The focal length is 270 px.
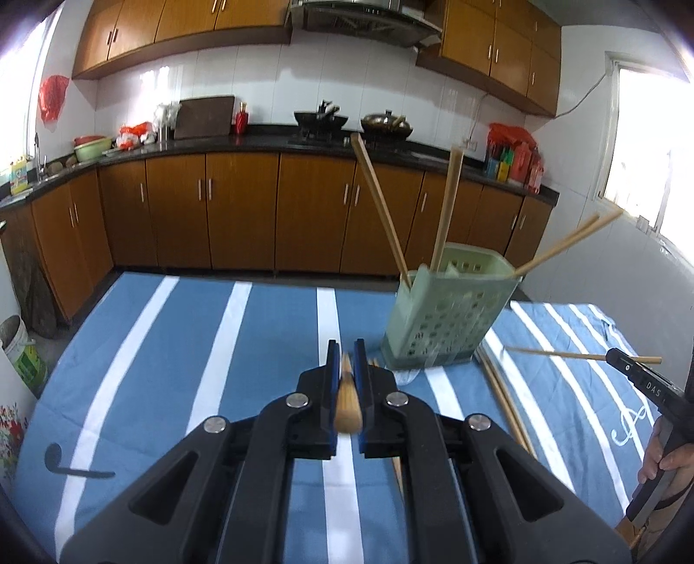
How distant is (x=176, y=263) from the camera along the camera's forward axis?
53.78 inches

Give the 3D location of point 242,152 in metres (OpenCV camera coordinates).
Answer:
(-0.502, -0.633, 1.110)

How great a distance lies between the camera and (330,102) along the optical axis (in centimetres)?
119.7

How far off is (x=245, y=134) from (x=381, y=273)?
1280 mm

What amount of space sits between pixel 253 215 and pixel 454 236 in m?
1.19

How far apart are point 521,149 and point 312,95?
1531 mm

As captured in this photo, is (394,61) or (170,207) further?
(394,61)

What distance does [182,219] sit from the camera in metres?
1.23

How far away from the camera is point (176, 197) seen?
1154 millimetres

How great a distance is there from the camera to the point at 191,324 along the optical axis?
0.31m

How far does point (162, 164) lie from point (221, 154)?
0.35 meters

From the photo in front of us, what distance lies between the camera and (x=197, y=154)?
1059 mm

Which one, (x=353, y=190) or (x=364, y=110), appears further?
(x=364, y=110)

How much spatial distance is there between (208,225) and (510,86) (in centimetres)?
213.7

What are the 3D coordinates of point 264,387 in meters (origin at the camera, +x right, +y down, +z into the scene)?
(-0.087, 0.111, 0.260)

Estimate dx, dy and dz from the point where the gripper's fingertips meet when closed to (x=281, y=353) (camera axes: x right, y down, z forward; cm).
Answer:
(-7.7, 4.9, 17.4)

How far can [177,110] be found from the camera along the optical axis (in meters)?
1.24

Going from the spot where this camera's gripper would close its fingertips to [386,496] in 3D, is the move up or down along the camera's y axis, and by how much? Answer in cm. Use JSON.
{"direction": "down", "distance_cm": 15.3}

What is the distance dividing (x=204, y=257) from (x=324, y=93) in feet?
4.27

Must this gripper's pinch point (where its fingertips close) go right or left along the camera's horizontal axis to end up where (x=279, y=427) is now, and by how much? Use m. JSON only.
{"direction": "left", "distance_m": 0.018}

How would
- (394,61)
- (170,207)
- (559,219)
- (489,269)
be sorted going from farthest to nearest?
(559,219), (394,61), (170,207), (489,269)

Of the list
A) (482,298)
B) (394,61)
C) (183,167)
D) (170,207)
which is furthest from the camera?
(394,61)

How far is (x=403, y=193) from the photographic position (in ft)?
4.46

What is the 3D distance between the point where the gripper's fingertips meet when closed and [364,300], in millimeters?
288

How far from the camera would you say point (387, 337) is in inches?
12.85

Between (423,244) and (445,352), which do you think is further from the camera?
(423,244)

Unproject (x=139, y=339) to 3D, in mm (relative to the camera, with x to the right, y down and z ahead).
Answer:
(-270, 74, 266)
